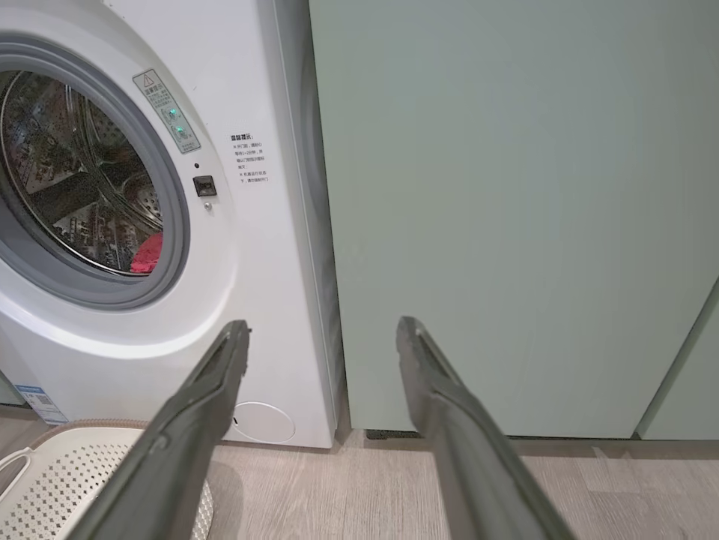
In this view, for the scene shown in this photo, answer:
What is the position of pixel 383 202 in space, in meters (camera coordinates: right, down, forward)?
(0.024, -0.068, 0.380)

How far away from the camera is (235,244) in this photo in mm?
409

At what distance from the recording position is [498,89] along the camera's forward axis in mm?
324

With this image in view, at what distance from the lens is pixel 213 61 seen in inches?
12.08

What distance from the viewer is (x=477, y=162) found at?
0.357 metres

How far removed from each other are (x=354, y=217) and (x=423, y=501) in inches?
18.00

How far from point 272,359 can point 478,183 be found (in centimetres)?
34.4

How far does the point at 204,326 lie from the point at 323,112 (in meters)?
0.325

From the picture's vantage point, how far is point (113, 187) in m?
0.721

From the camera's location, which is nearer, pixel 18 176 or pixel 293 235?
pixel 293 235

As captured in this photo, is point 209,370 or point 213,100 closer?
point 209,370

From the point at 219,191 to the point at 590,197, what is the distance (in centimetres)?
37.6

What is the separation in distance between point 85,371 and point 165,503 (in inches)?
26.22

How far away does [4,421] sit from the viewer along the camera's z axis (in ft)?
2.361

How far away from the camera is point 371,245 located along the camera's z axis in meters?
0.406

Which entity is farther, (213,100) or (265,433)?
(265,433)

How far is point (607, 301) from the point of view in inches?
17.11

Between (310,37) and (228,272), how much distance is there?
0.270 meters

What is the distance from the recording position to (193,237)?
42.6 cm

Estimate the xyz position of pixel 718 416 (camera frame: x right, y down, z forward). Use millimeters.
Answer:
(490, 200, 526)

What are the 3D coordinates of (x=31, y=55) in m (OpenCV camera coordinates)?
(-0.326, -0.216, 0.318)

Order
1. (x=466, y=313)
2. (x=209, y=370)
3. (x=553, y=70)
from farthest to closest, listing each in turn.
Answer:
1. (x=466, y=313)
2. (x=553, y=70)
3. (x=209, y=370)

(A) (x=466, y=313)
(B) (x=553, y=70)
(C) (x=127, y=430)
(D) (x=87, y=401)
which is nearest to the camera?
(B) (x=553, y=70)
